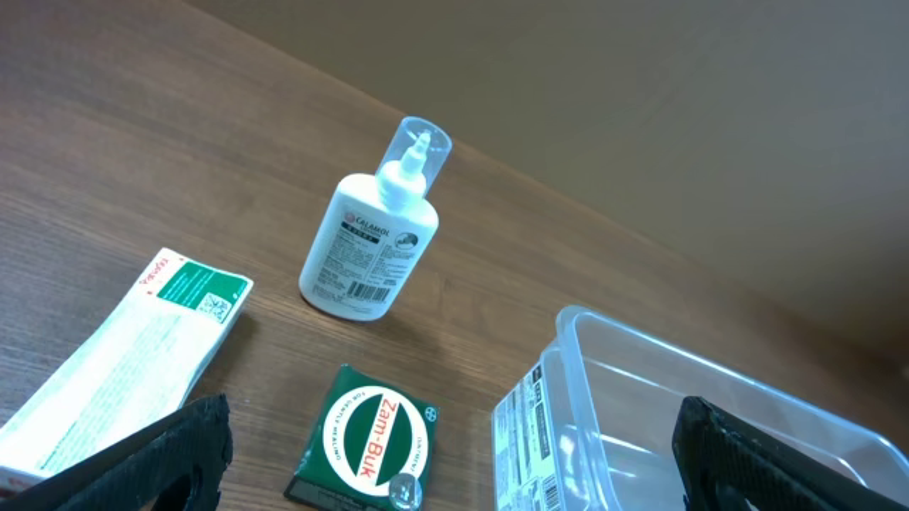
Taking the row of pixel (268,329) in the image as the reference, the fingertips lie below it.
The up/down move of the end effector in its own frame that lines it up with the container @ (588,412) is 9.3 cm down.
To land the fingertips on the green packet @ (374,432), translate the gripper 4.2 cm to the left, 11.0 cm down and 10.0 cm forward.
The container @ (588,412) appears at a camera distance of 22.3 cm.
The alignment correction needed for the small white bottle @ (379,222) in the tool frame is 4.3 cm to the left and 2.4 cm down.
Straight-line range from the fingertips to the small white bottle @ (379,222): 17.7 cm.
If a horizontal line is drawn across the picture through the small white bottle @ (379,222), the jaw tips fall below it.
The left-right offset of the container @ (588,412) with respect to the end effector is 6.4 cm to the right.
